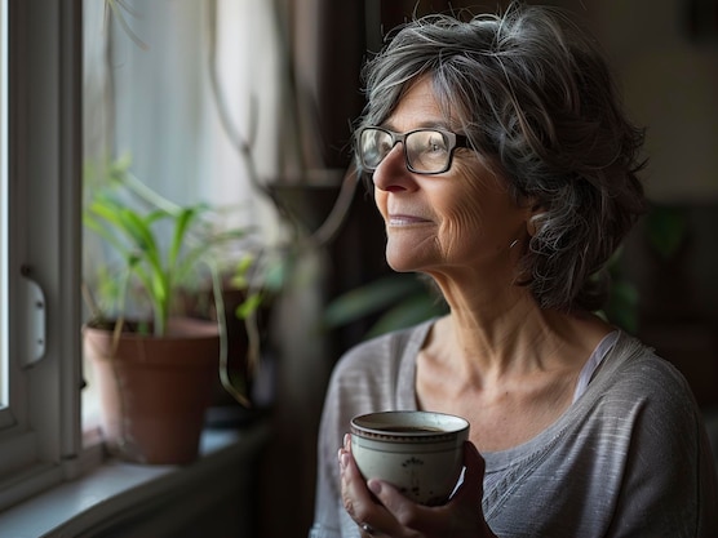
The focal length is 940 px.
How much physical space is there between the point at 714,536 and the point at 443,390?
407 mm

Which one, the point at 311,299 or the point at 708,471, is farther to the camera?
the point at 311,299

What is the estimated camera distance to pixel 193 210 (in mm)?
1541

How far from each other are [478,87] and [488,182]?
121 millimetres

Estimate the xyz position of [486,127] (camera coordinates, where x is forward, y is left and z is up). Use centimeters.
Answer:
(118, -16, 18)

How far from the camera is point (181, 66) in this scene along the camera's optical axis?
6.71ft

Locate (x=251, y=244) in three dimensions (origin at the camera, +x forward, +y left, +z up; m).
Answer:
(1.96, 0.22, 0.05)

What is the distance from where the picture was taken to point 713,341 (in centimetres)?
301

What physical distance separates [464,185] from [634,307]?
90cm

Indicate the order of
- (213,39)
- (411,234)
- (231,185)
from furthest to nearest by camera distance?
1. (231,185)
2. (213,39)
3. (411,234)

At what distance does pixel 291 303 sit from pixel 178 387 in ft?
1.95

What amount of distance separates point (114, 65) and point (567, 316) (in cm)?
92

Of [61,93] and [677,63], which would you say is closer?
[61,93]

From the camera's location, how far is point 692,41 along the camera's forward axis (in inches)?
124

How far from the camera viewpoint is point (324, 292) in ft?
7.00

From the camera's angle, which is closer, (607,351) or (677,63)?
(607,351)

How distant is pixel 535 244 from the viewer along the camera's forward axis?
1254mm

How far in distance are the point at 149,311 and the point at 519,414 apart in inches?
28.9

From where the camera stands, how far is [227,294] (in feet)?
5.90

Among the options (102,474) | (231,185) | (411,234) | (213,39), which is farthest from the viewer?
(231,185)

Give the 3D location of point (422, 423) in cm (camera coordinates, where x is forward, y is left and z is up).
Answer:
(106, -7, -17)

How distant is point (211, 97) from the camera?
2058 millimetres

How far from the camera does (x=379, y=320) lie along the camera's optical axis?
2171 millimetres
